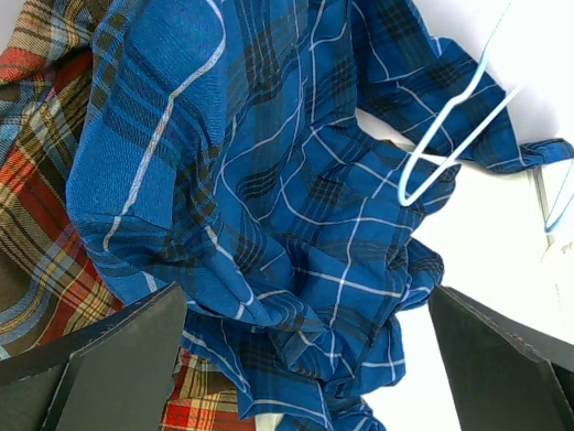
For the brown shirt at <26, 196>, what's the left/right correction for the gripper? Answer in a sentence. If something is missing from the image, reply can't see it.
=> Relative to the jaws, the side-to-side position of the brown shirt at <26, 196> is 14.6 centimetres left.
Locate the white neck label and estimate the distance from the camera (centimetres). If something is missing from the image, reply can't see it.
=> can't see it
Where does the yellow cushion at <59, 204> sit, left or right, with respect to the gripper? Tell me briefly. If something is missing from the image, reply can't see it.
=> can't see it
